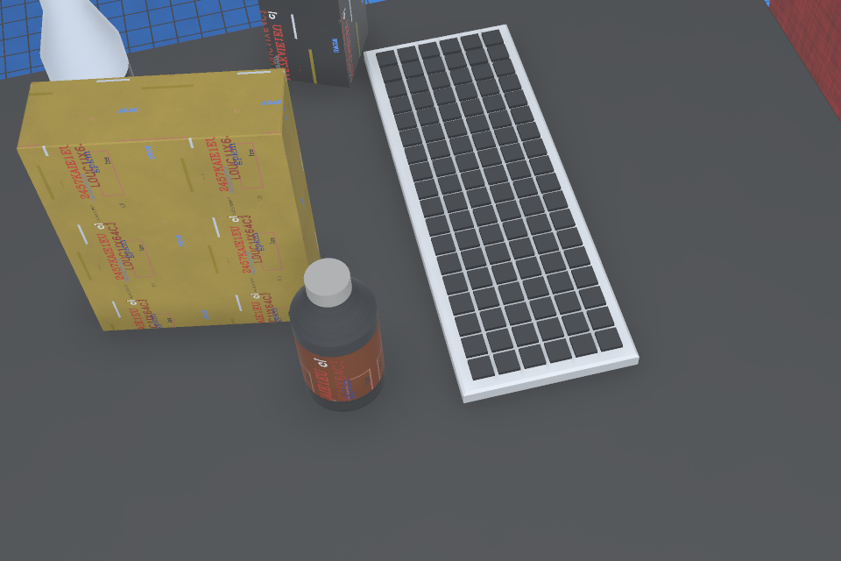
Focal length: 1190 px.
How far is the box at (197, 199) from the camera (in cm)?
78.9
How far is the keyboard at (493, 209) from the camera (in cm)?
95.5
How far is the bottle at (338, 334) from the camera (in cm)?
79.8
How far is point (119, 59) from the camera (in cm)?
88.4
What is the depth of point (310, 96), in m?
1.04
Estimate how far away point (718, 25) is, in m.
1.06
